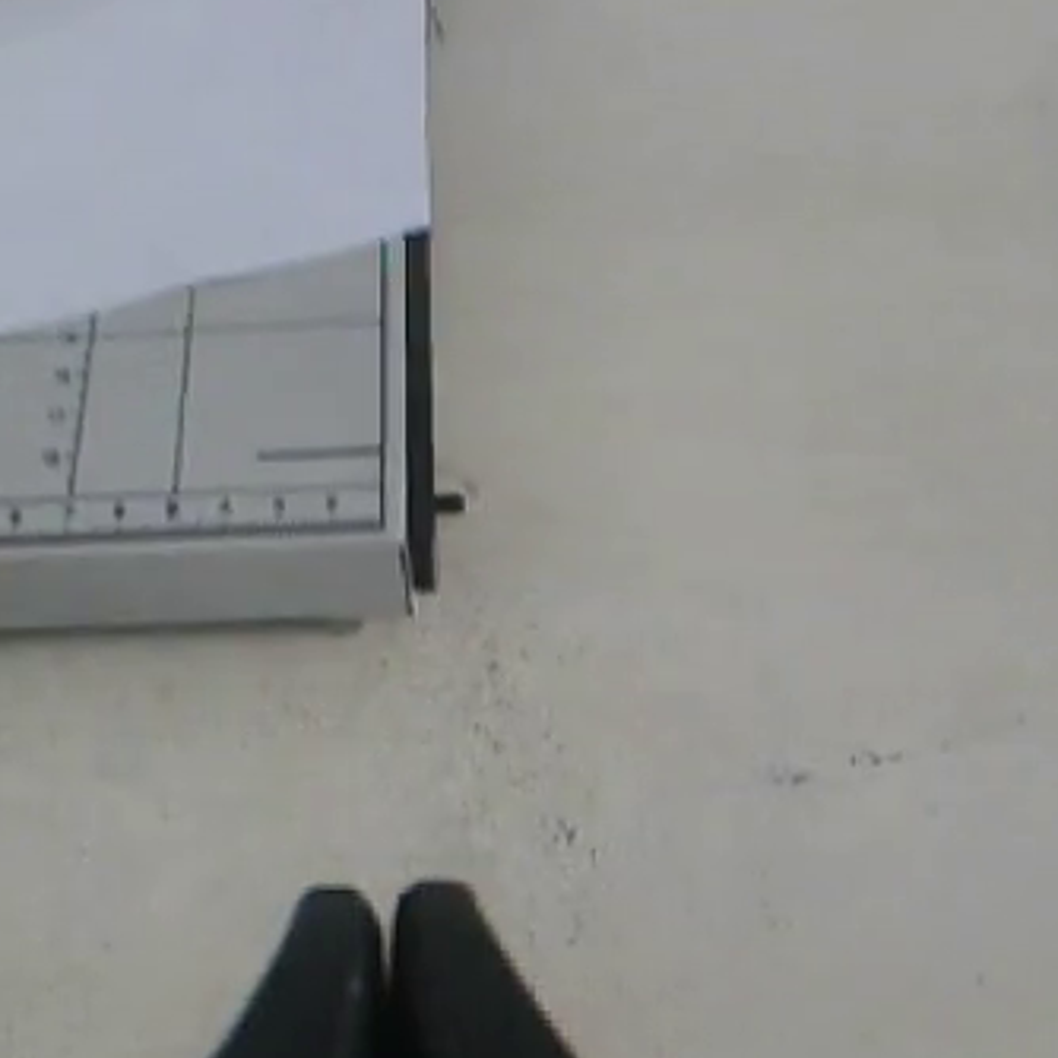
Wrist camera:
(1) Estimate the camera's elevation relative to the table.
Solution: approximately 27.9 centimetres
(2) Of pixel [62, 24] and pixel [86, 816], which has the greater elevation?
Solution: pixel [62, 24]
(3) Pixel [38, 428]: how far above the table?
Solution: approximately 3.7 centimetres
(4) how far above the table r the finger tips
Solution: approximately 15.9 centimetres
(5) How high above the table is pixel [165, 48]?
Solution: approximately 3.7 centimetres
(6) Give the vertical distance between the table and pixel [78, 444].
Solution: approximately 3.8 centimetres
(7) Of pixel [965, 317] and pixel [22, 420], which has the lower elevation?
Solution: pixel [965, 317]
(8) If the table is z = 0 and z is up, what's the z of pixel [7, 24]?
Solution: approximately 3.7 centimetres
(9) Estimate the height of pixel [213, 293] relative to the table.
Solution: approximately 3.7 centimetres
